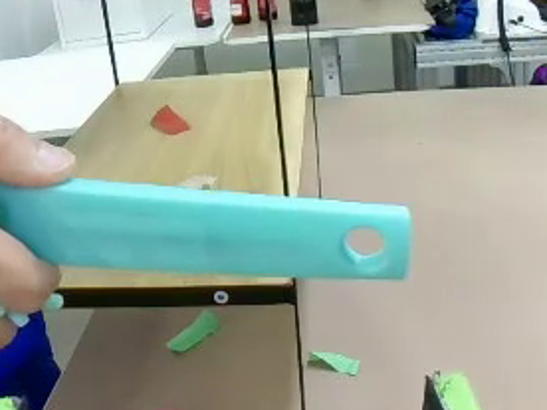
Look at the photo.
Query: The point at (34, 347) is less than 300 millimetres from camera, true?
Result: no
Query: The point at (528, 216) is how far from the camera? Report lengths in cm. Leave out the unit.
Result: 72.9
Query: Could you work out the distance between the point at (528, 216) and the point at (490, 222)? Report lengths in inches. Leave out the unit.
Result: 1.7
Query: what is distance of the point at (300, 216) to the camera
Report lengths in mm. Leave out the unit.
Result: 221
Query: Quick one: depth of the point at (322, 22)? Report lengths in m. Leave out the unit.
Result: 2.037
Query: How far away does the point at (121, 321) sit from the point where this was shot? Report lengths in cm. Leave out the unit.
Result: 62.3
